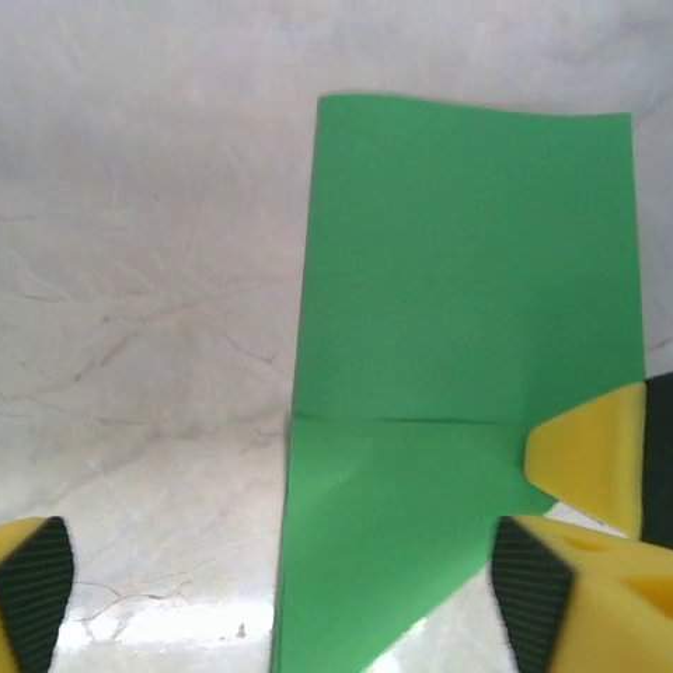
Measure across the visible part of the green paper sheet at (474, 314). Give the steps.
True span ≈ 16.4 cm
Opposite edges: (452, 590), (491, 111)
Span in pixels = √((491 − 452)² + (590 − 111)²) = 481 px
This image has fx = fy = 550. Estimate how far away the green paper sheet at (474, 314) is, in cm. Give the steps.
Distance from the camera = focal length × true span ÷ span in pixels = 550 × 16.4 ÷ 481 = 18.8 cm
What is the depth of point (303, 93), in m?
0.176
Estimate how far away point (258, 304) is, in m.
0.170
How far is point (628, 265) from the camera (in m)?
0.203
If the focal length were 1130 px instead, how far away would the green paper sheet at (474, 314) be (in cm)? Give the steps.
Distance from the camera = focal length × true span ÷ span in pixels = 1130 × 16.4 ÷ 481 = 38.5 cm
